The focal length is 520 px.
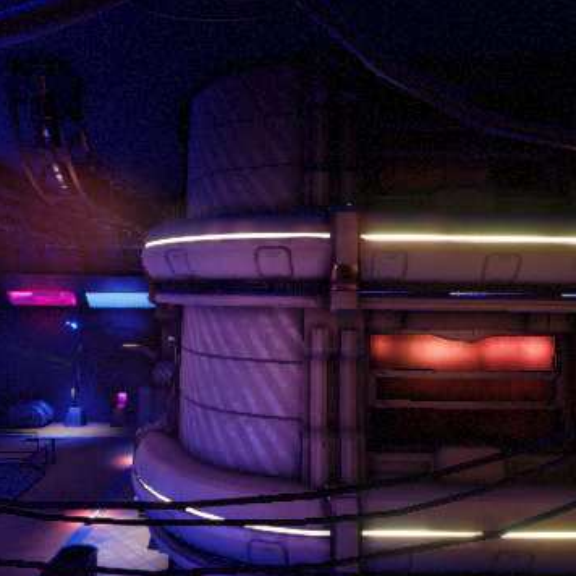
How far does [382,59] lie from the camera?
10.8ft

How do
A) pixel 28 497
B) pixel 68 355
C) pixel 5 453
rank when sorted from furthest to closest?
pixel 68 355 > pixel 5 453 > pixel 28 497

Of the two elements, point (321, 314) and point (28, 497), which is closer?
point (321, 314)

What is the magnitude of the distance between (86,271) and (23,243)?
391 cm

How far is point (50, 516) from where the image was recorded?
3.35 metres

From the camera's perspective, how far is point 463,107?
10.9 ft

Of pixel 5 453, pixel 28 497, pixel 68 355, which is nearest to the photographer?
pixel 28 497

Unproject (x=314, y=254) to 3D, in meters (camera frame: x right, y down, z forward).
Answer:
(0.44, -0.59, 8.61)

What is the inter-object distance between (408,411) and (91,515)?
1433cm

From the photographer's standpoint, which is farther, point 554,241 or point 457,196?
point 457,196

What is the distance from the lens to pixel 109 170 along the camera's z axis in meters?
13.6

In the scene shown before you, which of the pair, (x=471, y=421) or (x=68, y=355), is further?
(x=68, y=355)

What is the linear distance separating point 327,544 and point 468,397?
363cm

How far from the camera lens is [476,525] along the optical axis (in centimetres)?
871

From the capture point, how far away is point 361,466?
9.37 metres

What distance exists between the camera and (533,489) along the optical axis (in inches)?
367

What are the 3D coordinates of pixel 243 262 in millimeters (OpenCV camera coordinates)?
(-777, -475, 8944)

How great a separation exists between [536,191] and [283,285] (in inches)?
209

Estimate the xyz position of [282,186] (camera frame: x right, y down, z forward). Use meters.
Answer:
(-0.11, -1.97, 9.71)

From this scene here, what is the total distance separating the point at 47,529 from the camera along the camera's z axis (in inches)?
714

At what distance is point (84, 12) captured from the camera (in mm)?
3140

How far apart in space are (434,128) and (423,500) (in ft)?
21.8

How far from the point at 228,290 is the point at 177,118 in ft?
22.0
